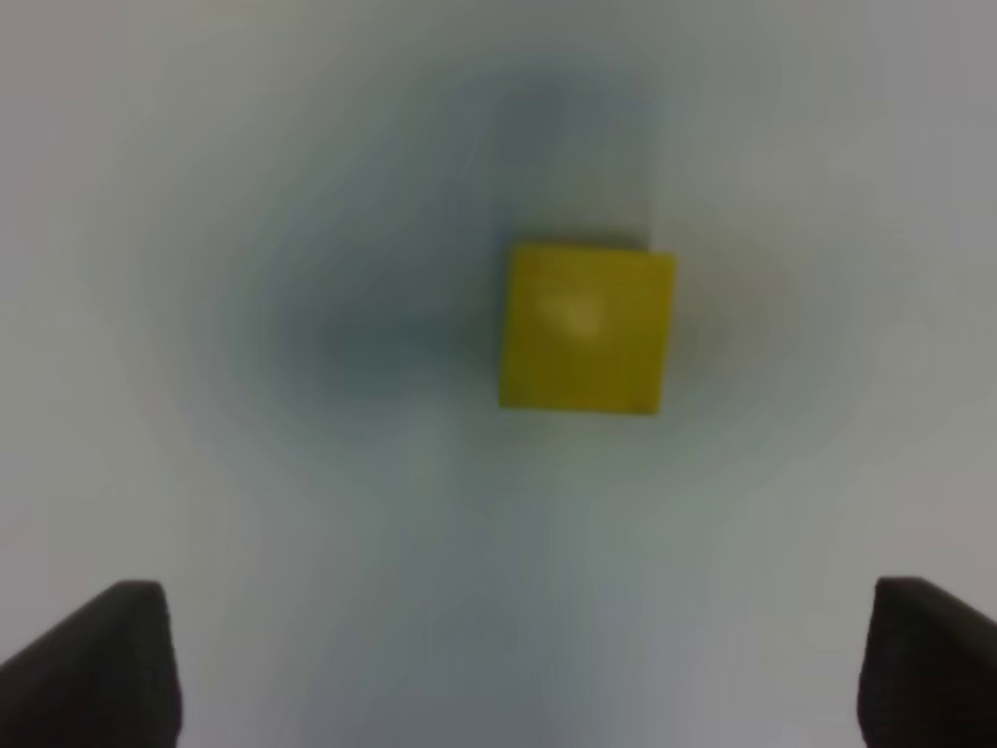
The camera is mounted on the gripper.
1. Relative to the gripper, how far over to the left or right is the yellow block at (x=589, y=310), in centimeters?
1.7 centimeters right
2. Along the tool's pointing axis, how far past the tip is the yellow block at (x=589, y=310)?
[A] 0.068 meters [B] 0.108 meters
B
